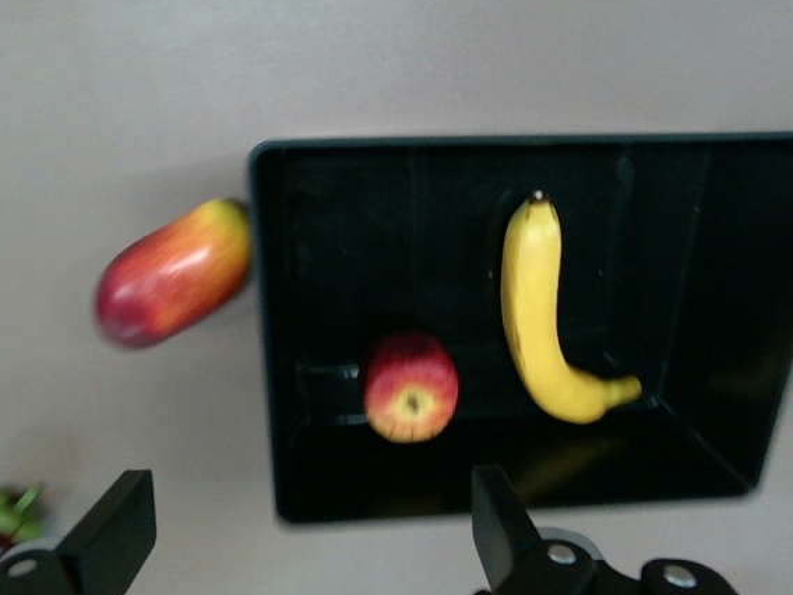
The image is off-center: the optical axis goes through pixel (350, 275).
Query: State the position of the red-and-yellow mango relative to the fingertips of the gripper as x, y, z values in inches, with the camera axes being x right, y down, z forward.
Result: (-3.9, -2.5, 6.5)
